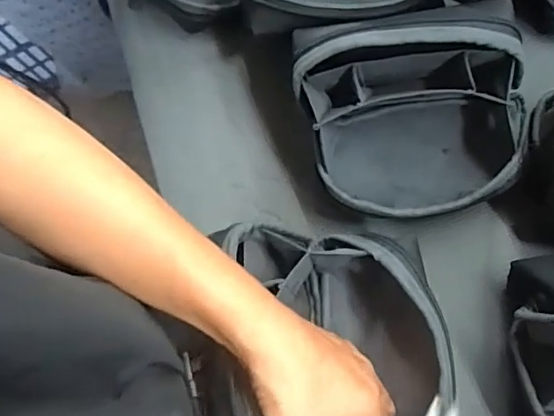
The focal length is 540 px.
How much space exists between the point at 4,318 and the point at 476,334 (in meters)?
0.30

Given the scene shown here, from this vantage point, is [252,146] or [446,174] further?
[252,146]

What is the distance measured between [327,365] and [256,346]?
4.1cm

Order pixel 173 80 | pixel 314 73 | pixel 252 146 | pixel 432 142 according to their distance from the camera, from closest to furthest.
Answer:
pixel 314 73 < pixel 432 142 < pixel 252 146 < pixel 173 80

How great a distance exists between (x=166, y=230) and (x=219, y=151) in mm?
216

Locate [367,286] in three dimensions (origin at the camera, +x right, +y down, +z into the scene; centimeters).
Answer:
(6.7, 5.5, 38.4)

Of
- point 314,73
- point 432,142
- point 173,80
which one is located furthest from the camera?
point 173,80

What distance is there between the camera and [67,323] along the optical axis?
0.766ft

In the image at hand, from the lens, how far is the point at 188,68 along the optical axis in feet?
1.77

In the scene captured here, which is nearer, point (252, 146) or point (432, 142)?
point (432, 142)

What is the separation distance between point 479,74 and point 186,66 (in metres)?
0.29

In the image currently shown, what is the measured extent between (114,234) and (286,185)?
0.20 meters

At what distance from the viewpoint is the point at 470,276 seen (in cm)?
40.3

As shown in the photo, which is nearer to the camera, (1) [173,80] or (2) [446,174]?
(2) [446,174]

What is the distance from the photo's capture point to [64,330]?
232mm

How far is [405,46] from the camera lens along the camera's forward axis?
0.35m

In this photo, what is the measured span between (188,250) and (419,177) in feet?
0.67

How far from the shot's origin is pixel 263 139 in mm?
492

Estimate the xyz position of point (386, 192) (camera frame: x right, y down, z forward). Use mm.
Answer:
(86, -13, 410)

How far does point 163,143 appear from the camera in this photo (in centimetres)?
52.8

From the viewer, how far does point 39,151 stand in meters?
0.28

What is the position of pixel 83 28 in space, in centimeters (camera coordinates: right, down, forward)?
(-46.3, -44.8, 143.0)

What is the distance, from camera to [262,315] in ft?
0.97
